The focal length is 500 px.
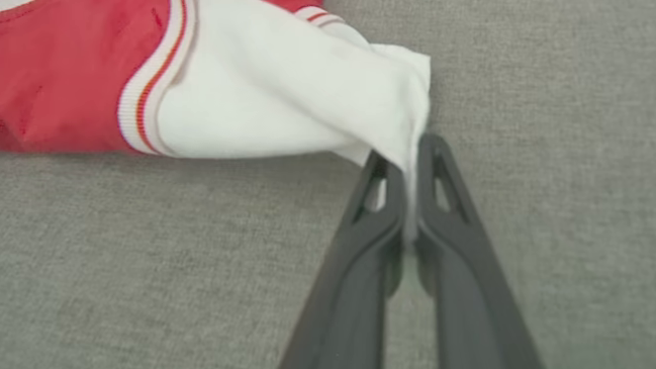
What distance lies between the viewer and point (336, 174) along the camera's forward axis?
17.0 centimetres

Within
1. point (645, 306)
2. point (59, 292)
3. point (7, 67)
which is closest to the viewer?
point (645, 306)

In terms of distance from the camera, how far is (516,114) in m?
0.168

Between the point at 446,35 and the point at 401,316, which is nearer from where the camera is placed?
the point at 401,316

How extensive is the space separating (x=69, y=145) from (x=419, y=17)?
145mm

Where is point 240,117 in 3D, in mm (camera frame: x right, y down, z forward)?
(-24, -19, 143)

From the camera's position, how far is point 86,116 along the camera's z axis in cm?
17.0

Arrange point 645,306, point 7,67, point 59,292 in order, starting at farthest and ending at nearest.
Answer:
1. point 7,67
2. point 59,292
3. point 645,306

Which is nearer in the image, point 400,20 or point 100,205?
point 100,205

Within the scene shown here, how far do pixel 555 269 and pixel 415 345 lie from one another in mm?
44

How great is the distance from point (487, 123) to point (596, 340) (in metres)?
0.077

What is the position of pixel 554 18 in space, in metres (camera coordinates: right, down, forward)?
(0.096, -0.070, 0.192)

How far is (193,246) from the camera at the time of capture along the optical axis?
0.552 feet

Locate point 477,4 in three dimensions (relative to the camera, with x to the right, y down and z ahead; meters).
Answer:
(0.067, -0.081, 0.209)

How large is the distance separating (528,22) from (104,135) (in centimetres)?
16.6

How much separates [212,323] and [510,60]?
140 millimetres

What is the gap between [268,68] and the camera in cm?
13.8

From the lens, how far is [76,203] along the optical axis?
7.50 inches

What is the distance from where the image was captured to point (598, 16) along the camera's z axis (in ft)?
0.615

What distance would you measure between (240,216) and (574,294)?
10.5 centimetres

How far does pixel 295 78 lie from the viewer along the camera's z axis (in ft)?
0.432

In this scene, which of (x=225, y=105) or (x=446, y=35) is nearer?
(x=225, y=105)

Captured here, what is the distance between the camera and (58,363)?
0.158m
